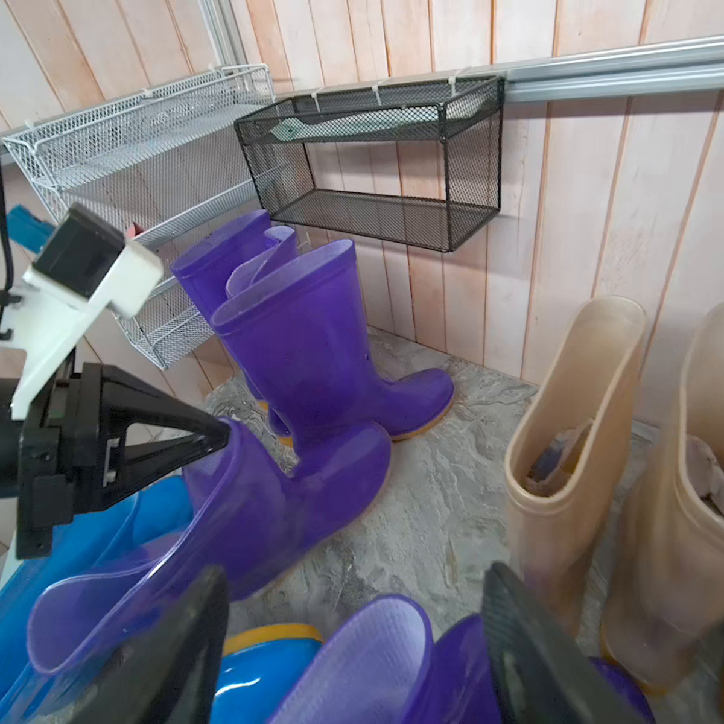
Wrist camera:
Question: To end up at the purple rain boot near (291, 327), should the beige boot near (689, 566) be nudged left or right?
Answer: left

Question: Would the fingertips go beyond being level with the purple rain boot near (291, 327) if the gripper moved 62 cm the way it points?
Answer: yes

Question: Does pushing the gripper 10 cm ahead make its fingertips overshoot the beige boot near (689, 566)?
Answer: yes

Question: On the screen, to get to the beige boot near (689, 566), which vertical direction does the purple rain boot near (291, 327) need to take?
Answer: down

